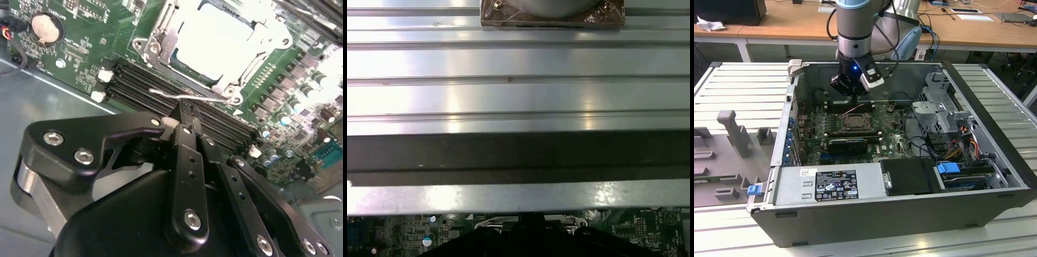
Operator: Estimate how far from the lens the point at (628,51) is.
Robot: About 23.9cm.
Operator: Which is farther from the spot the photo was taken from, the point at (620,233) or the point at (642,63)?
Robot: That would be the point at (642,63).
Operator: Say which is nearer to the lens: the point at (522,124) or the point at (476,222).
Robot: The closer one is the point at (476,222).
Operator: How far is the point at (671,119) from where the picture was taken?
Robot: It's roughly 23.5cm from the lens.
Operator: How far does the camera sit from the point at (557,125)?
Robot: The point at (557,125) sits about 23.4cm away.
